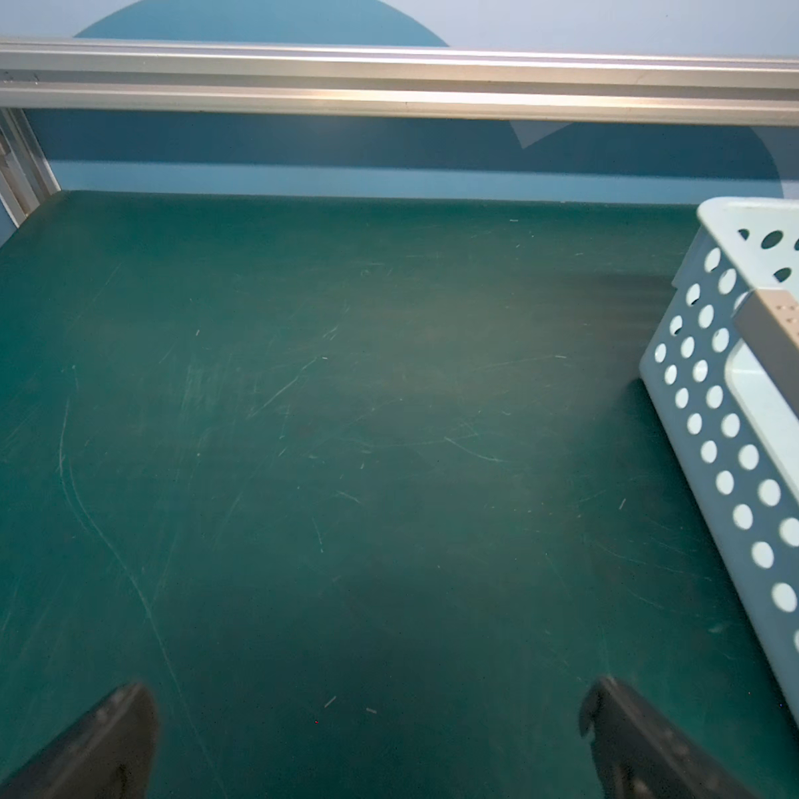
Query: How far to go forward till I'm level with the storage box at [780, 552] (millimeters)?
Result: Approximately 49 millimeters.
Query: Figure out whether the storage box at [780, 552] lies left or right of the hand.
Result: Looks like right.
